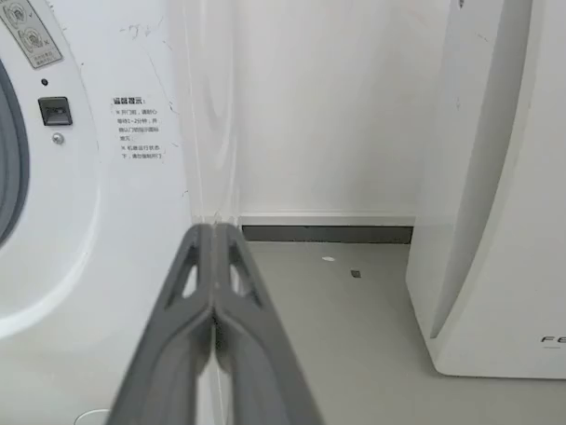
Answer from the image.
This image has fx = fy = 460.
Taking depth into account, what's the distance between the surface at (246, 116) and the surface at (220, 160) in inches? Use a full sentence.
Between the surface at (246, 116) and the surface at (220, 160), the distance is 13.5 in.
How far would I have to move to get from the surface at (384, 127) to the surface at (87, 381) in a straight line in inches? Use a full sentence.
Between the surface at (384, 127) and the surface at (87, 381), the distance is 25.8 in.
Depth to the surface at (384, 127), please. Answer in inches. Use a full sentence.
The distance from the camera to the surface at (384, 127) is 34.3 in.
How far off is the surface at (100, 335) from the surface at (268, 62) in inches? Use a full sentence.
The surface at (100, 335) lies at a distance from the surface at (268, 62) of about 22.4 in.
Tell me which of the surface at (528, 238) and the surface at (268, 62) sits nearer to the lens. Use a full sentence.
Between the surface at (268, 62) and the surface at (528, 238), the nearer to the camera turns out to be the surface at (528, 238).
